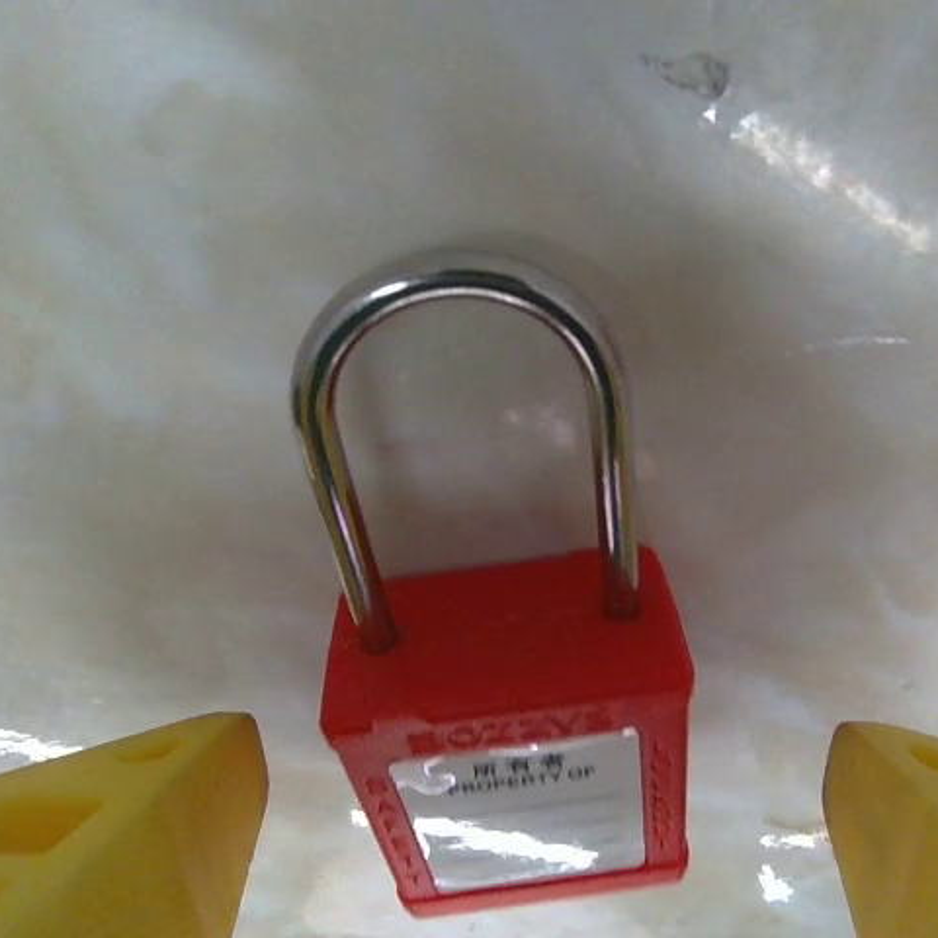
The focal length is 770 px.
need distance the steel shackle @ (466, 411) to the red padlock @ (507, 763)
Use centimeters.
3.9

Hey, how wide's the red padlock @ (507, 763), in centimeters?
3.6

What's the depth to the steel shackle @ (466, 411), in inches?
3.2

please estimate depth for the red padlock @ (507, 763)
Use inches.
3.3

